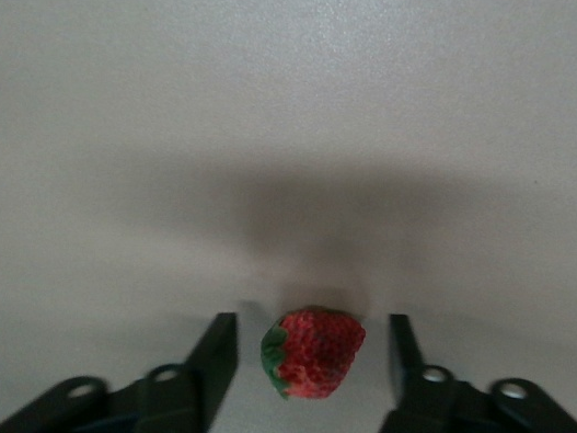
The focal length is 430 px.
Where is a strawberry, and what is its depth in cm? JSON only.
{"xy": [311, 345], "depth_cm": 14.8}
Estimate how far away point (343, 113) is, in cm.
15.6
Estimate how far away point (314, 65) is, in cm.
15.2
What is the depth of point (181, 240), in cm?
16.3
